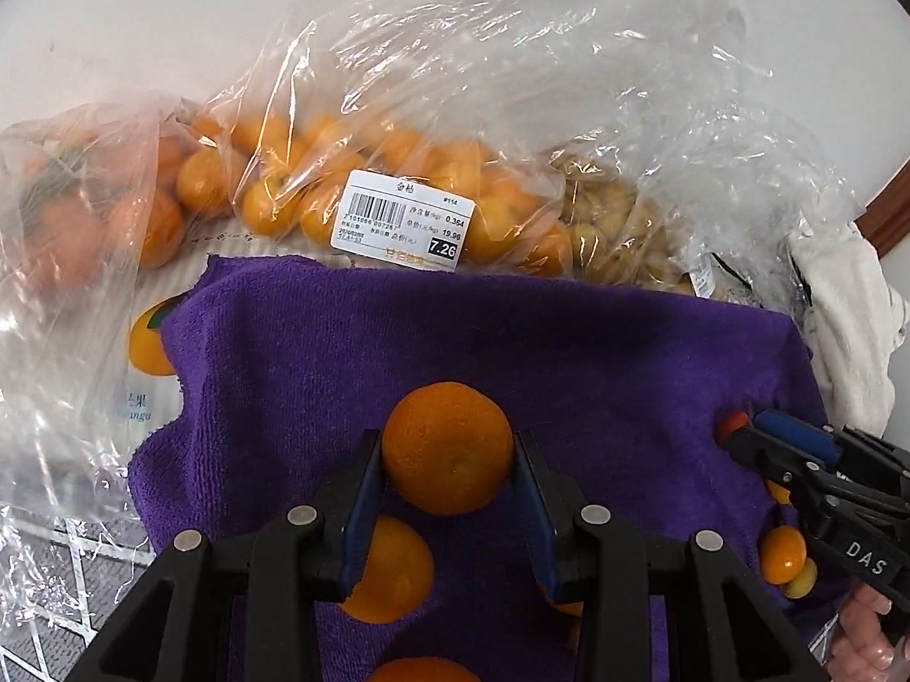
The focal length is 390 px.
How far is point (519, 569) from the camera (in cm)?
12.2
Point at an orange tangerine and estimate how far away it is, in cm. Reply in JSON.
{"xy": [448, 455], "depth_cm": 10.0}
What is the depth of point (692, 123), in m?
0.183
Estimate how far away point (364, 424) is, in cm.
13.2
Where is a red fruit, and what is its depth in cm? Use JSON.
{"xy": [731, 423], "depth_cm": 16.3}
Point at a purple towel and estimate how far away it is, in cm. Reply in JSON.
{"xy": [518, 346], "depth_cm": 15.3}
